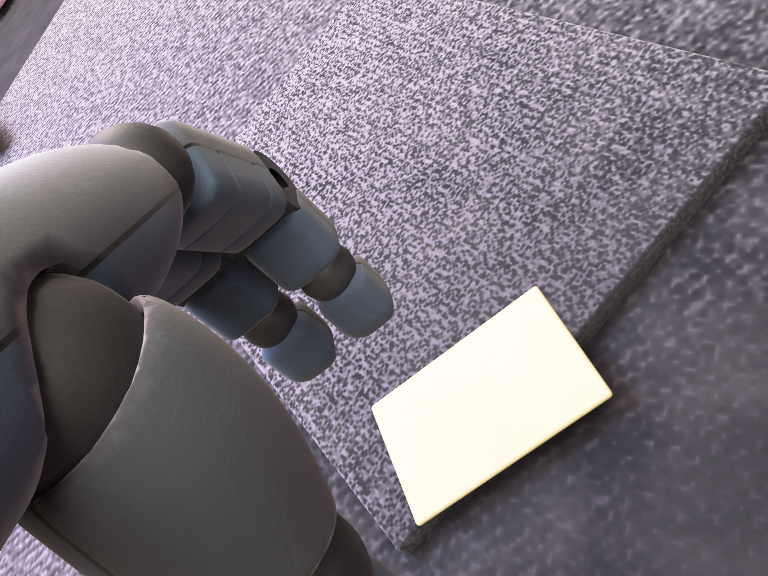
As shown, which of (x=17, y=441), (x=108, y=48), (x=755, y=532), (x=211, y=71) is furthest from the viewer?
(x=108, y=48)

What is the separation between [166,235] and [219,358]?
26 millimetres

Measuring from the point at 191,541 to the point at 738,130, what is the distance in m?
0.273

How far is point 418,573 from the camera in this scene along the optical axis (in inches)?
10.93

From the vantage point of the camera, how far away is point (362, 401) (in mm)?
322

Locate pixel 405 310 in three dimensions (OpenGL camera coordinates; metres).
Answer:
(0.010, -0.011, -0.333)

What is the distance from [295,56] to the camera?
0.533 m

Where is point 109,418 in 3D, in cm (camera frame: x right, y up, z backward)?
(-2.6, -1.3, -6.9)

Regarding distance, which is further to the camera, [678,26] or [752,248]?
[678,26]

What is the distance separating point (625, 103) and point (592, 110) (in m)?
0.015

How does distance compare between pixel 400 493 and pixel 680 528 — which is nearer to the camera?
pixel 680 528

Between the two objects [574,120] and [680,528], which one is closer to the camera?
[680,528]

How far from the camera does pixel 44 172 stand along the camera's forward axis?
0.085 m

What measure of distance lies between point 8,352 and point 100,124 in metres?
0.699

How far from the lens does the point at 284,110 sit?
48.4 centimetres

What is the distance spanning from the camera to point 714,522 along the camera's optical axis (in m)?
0.227

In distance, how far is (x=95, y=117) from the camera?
2.333ft

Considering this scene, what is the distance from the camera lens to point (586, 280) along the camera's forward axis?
28.5cm

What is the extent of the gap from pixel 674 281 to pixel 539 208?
2.69 inches

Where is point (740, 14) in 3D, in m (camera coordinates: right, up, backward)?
(0.158, 0.121, -0.316)

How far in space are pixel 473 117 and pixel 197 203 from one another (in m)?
0.272

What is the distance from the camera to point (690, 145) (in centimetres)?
28.7

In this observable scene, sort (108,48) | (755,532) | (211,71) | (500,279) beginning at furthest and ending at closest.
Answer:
(108,48) > (211,71) > (500,279) > (755,532)
